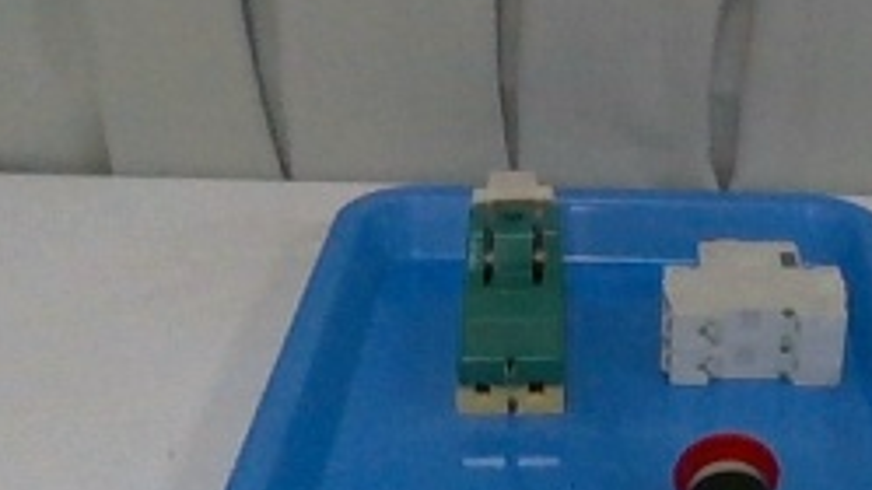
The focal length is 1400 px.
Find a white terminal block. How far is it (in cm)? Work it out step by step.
Position in the image: (754, 313)
Opposite edges: (663, 313), (845, 313)
Size in the image = 845 - 663 = 182 px
Actual size ≈ 7.5 cm
Distance from the camera = focal length · actual size / size in the image = 1400 · 7.5 / 182 = 57.7 cm
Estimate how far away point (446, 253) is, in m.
0.683
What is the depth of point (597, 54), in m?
0.689
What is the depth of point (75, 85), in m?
0.728
